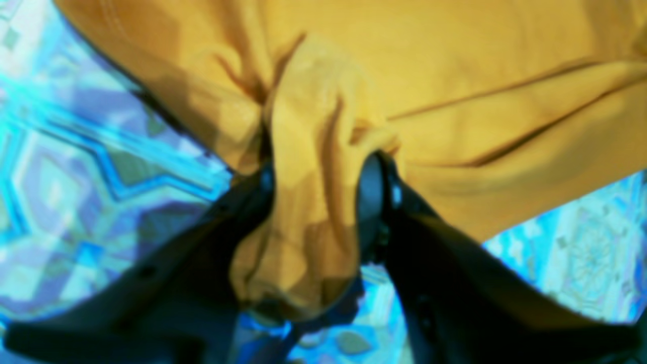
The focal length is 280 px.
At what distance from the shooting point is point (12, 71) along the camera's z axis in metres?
0.079

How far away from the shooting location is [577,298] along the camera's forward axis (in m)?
0.161

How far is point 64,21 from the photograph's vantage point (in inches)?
3.26

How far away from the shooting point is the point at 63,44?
8.3 centimetres

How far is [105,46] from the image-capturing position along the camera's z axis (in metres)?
0.087

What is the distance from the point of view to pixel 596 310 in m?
0.167

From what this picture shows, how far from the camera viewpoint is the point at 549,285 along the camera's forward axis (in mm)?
154

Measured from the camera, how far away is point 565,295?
0.158 m

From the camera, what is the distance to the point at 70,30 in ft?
0.274
